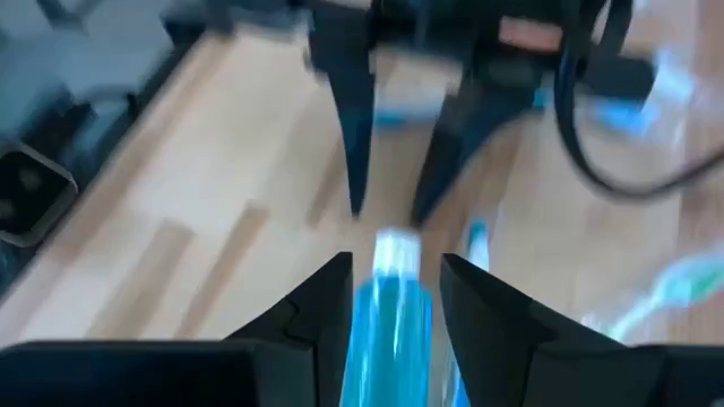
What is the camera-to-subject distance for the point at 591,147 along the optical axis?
0.696 ft

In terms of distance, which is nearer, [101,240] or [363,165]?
[363,165]

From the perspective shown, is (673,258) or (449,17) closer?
(449,17)

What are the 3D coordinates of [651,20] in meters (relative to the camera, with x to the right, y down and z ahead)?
(0.198, -0.126, 0.248)

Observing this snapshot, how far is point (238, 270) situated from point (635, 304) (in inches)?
7.88

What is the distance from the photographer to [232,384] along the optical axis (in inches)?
1.41

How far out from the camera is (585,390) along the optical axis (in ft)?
0.15

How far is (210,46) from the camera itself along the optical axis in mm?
265

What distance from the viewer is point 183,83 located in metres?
0.25

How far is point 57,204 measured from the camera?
20.4 centimetres

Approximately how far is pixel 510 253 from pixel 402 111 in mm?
107

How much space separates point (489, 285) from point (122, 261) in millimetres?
201

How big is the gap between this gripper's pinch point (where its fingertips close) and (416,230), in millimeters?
91

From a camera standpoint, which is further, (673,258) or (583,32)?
(673,258)

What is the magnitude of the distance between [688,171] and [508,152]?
98mm

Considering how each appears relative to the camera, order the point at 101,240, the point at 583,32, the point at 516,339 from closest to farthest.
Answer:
the point at 516,339, the point at 583,32, the point at 101,240

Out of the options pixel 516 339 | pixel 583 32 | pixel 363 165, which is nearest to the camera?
pixel 516 339

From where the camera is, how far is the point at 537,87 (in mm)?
149

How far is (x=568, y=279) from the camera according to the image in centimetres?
18.2

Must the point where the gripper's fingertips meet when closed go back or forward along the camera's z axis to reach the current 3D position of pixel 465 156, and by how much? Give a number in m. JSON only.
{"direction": "forward", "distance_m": 0.058}

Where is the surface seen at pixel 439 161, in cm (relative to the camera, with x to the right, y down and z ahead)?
(3.7, -2.1, 17.3)

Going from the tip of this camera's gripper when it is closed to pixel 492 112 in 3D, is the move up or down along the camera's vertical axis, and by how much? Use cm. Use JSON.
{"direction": "up", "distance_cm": 5.8}

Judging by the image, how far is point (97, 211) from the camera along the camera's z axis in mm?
215

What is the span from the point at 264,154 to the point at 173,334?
11.0cm

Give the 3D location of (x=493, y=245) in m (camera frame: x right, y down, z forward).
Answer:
(0.069, 0.022, 0.192)

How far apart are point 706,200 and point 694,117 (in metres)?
0.06

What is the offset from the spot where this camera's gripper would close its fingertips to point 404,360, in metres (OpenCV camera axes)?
(0.007, 0.047, 0.045)
